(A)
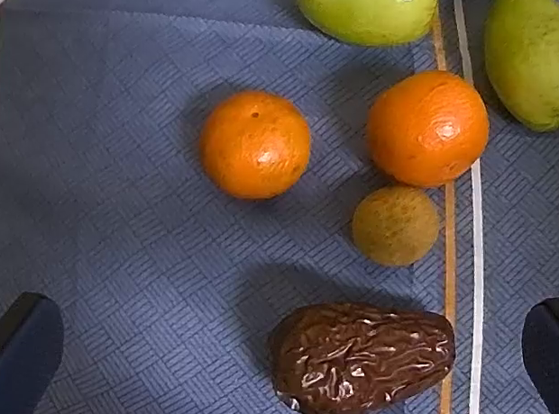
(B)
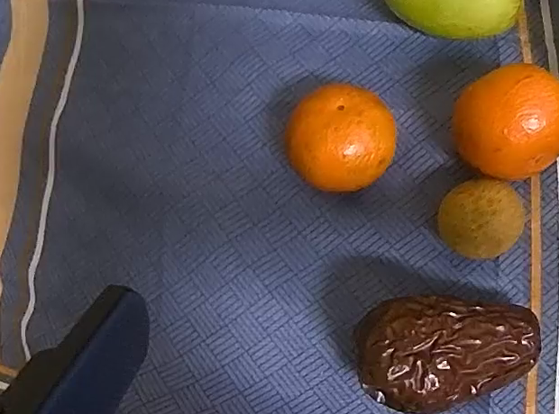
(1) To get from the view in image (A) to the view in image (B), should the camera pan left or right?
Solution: left
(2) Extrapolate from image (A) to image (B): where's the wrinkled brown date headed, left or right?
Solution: right
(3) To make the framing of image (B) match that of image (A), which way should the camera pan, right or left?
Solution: right
